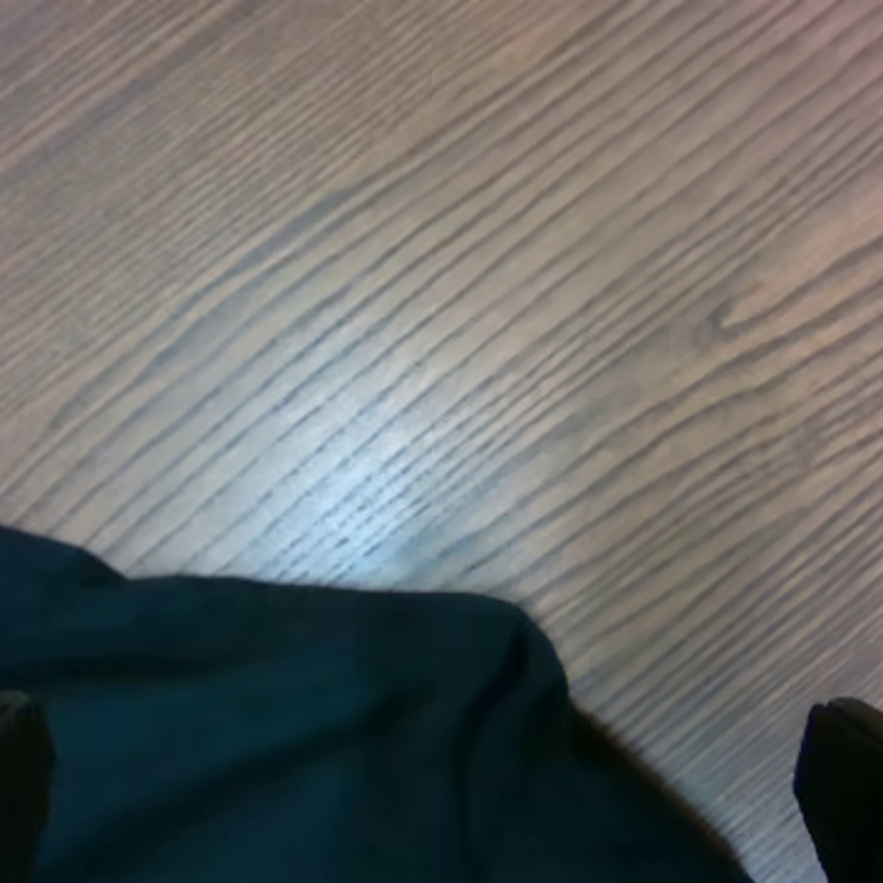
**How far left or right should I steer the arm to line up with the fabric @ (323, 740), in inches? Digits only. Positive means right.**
-1.3

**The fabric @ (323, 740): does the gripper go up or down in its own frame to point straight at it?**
down

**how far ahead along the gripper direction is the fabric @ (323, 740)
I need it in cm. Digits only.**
12.8

